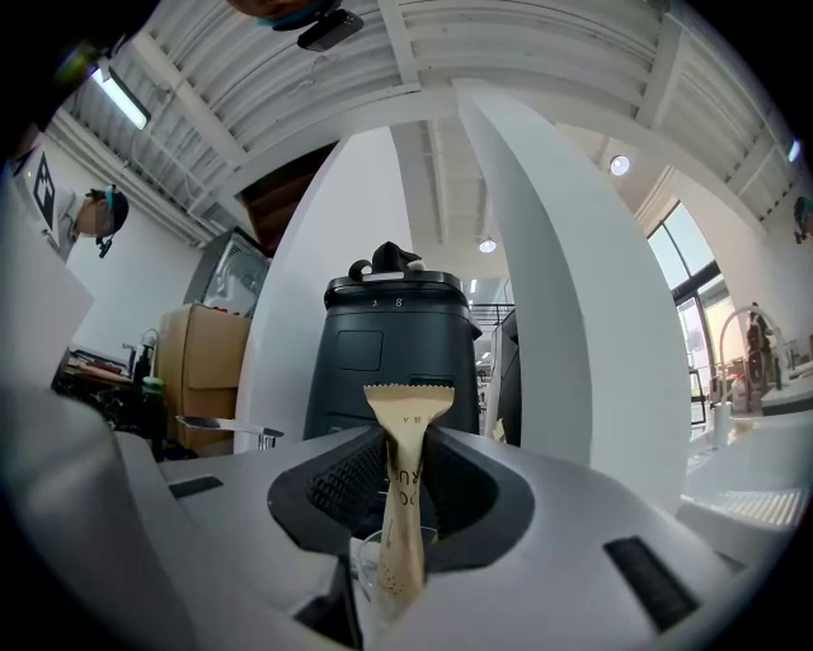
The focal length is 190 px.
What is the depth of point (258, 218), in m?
1.695
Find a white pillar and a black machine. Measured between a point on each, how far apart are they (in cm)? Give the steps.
White pillar: pixel (551, 229), depth ~ 21.2 cm
Black machine: pixel (396, 326), depth ~ 56.1 cm
Difference across the image ~ 26.6 cm
Depth difference = 56.1 - 21.2 = 34.9 cm
Total distance = sqrt(difference across the image**2 + depth difference**2) = sqrt(26.6**2 + 34.9**2) = 43.9 cm
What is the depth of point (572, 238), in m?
0.197
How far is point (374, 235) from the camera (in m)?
1.477
